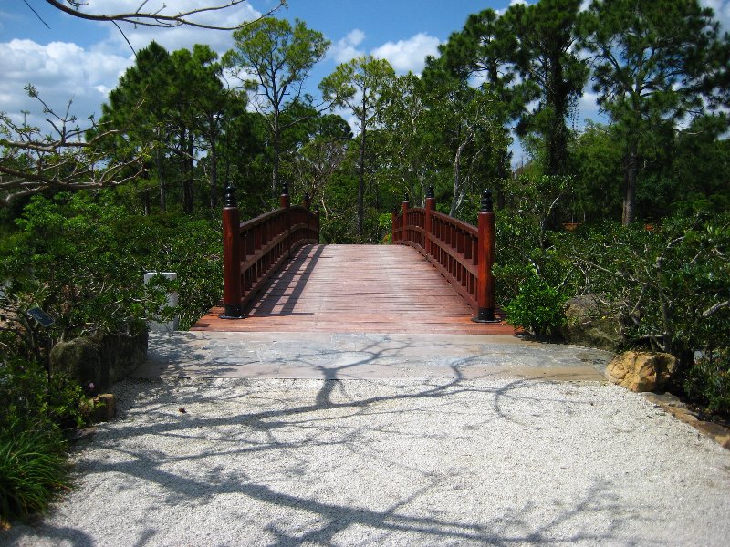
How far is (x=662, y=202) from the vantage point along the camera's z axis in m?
30.7

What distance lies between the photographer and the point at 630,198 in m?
21.2

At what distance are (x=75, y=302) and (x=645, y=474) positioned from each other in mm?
3633

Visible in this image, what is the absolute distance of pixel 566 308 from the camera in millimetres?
5742

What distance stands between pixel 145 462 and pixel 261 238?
5.72 m

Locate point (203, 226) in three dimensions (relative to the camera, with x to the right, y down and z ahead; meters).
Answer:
(-3.43, -1.00, 14.16)

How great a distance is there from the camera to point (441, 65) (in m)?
23.6

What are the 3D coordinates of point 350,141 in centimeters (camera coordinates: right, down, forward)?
(-76, -709, 3591)

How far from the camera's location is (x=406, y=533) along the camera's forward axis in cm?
264

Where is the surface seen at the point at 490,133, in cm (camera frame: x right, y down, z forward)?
(421, -469, 2239)

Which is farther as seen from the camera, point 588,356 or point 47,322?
point 588,356

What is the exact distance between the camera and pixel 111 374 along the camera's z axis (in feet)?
14.6

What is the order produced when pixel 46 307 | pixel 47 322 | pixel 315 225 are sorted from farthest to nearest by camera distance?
pixel 315 225, pixel 46 307, pixel 47 322

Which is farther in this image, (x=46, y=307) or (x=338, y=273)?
(x=338, y=273)

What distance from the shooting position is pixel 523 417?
396 cm

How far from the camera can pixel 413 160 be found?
25.6 meters

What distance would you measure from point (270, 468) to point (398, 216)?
15.0 m

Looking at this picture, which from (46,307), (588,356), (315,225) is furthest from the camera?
(315,225)

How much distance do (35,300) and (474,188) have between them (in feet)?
71.9

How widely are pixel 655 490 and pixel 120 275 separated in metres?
3.68

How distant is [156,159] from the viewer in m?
27.3

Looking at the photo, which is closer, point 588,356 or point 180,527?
point 180,527

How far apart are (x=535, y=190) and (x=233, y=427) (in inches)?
235
